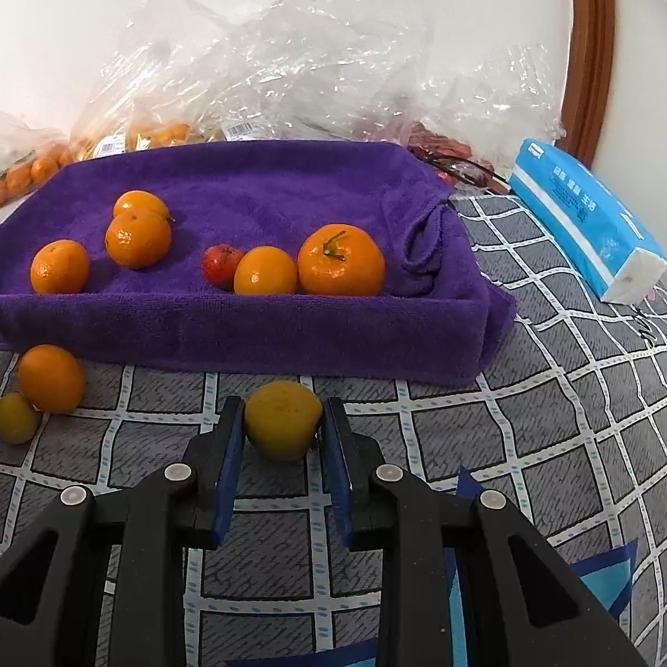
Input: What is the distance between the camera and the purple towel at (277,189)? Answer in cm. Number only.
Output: 27.0
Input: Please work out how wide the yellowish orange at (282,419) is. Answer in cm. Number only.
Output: 2.4
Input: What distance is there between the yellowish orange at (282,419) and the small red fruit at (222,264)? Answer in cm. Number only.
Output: 9.9
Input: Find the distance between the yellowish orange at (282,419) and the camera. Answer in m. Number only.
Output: 0.104
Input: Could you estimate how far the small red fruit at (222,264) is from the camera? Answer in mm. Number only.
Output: 177
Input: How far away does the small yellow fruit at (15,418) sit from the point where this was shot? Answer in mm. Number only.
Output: 117
